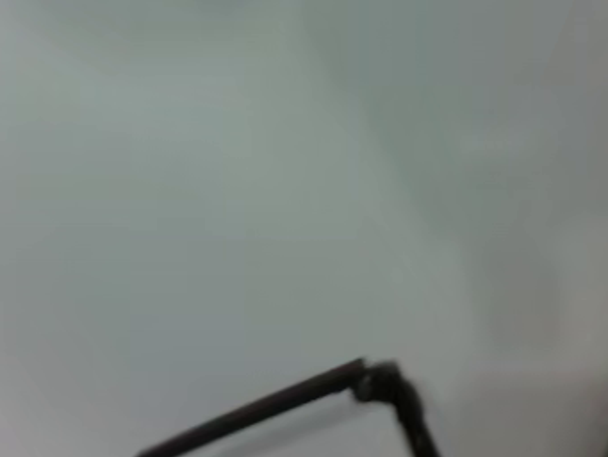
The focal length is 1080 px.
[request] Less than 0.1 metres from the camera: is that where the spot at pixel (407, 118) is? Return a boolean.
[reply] False
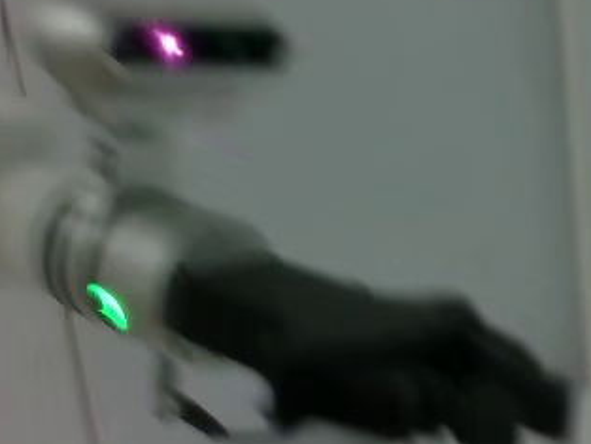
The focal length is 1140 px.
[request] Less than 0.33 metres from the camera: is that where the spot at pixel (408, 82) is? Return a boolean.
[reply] False
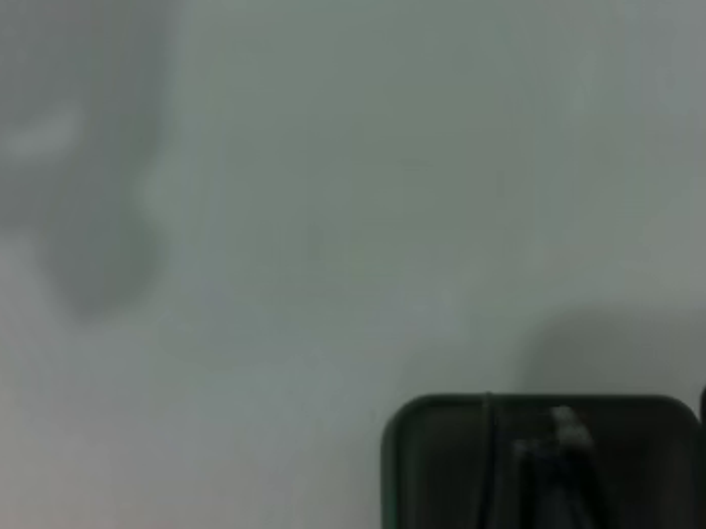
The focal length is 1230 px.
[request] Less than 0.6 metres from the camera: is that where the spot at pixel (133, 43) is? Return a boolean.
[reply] True
